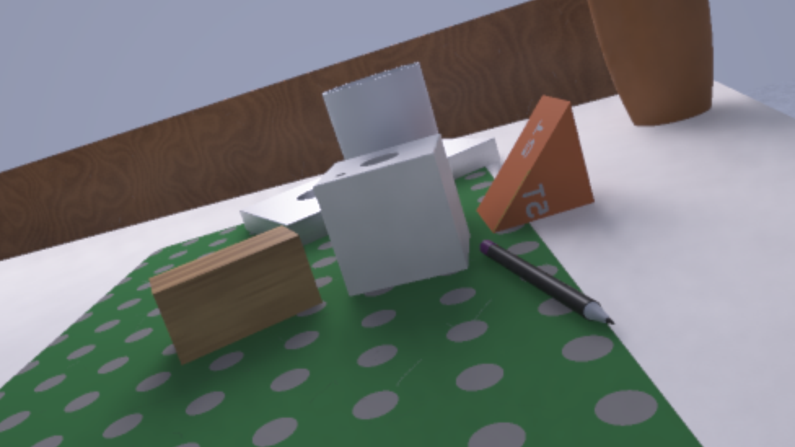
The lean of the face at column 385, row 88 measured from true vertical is 0°.
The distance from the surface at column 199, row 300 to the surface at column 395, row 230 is 10.5 cm.
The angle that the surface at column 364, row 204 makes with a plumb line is 0°.
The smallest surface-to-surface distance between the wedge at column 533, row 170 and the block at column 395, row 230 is 1.2 cm.
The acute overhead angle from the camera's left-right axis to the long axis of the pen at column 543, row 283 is 75°.
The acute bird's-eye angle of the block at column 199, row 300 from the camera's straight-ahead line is 70°.
